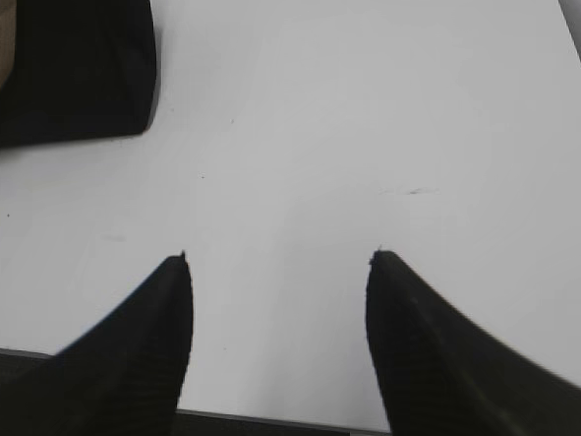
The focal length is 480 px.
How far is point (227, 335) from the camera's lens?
322 mm

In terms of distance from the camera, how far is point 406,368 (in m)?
0.095

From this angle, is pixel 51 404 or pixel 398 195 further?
pixel 398 195

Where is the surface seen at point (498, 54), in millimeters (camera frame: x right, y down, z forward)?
(195, -153, 450)

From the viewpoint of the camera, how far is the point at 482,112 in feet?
1.357

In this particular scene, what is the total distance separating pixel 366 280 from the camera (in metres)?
0.339

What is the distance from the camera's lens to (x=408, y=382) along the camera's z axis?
0.094m

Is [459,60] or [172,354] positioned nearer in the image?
[172,354]

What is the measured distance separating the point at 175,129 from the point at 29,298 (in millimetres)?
171

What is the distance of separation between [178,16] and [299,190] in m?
0.247

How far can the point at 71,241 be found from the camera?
35.8 centimetres

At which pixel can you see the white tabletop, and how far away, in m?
[363, 122], 0.411 m

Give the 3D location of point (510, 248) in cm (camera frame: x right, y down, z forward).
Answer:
(15.7, 2.1, 34.9)

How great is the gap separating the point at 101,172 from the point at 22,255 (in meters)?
0.084

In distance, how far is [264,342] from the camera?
31.9 cm

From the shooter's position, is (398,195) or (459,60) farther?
(459,60)

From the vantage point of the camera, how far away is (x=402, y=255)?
0.348m

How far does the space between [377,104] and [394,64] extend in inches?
2.16
